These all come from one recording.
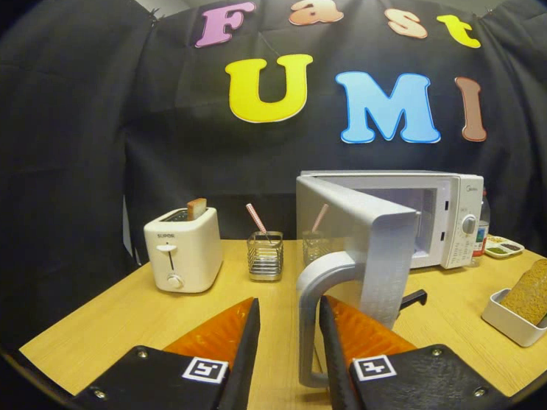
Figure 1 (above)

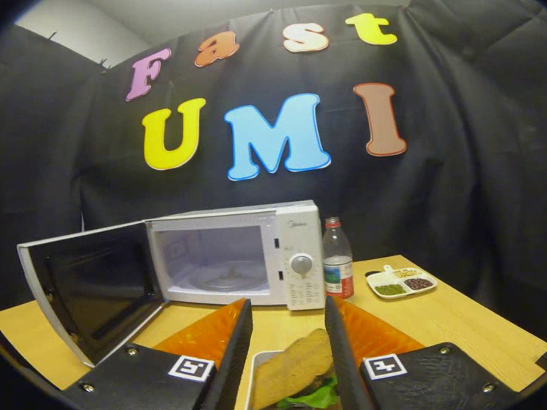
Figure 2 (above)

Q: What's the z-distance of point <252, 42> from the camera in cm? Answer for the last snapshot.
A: It's roughly 80.3 centimetres from the lens.
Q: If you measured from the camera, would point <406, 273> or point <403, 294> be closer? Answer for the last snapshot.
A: Point <403, 294> is closer.
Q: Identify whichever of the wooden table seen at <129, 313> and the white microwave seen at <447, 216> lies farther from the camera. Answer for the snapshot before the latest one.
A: The more distant is the white microwave.
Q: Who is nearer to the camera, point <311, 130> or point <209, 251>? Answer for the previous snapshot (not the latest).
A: Pretty sure it's point <209, 251>.
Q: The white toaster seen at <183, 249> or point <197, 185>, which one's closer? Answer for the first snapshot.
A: Looks like the white toaster seen at <183, 249>.
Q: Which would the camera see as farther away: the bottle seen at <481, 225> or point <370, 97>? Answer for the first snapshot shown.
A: Point <370, 97> is further away.
